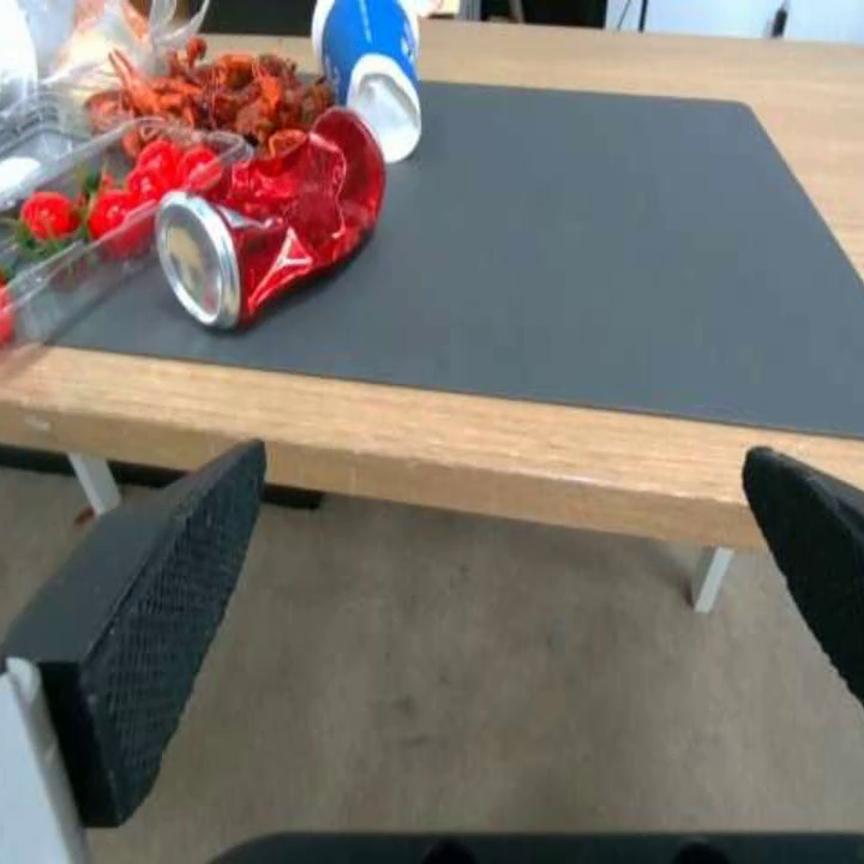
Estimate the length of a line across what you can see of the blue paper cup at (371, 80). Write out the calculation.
Real span ≈ 6.6 cm
Opposite edges: (330, 81), (416, 79)
Span in pixels = √((416 - 330)² + (81 - 79)²) = 86 px
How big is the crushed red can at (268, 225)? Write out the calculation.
Real span ≈ 12.7 cm
Opposite edges: (168, 280), (383, 163)
Span in pixels = √((383 - 168)² + (280 - 163)²) = 245 px
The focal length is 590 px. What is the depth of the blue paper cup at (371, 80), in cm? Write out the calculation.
Depth = focal length × real span / span in pixels = 590 × 6.6 / 86 = 45.3 cm
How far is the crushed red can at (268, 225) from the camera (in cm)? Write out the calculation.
Depth = focal length × real span / span in pixels = 590 × 12.7 / 245 = 30.6 cm
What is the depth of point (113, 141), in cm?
42.0
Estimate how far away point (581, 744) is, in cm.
91.2
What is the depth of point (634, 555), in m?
1.15
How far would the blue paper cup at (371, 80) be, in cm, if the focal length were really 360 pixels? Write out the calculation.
Depth = focal length × real span / span in pixels = 360 × 6.6 / 86 = 27.6 cm
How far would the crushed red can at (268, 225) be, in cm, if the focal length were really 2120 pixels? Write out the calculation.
Depth = focal length × real span / span in pixels = 2120 × 12.7 / 245 = 109.9 cm
